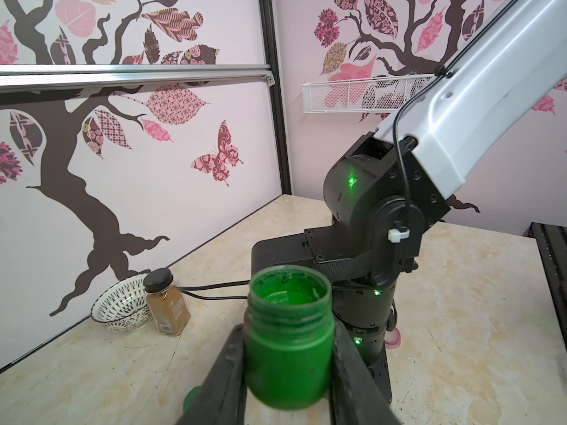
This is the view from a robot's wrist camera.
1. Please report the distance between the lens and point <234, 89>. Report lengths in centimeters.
Point <234, 89> sits about 73.2 centimeters away.
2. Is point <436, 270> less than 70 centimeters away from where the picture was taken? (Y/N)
Y.
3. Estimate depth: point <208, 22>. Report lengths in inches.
About 24.7 inches from the camera.
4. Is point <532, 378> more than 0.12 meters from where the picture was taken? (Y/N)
Y.
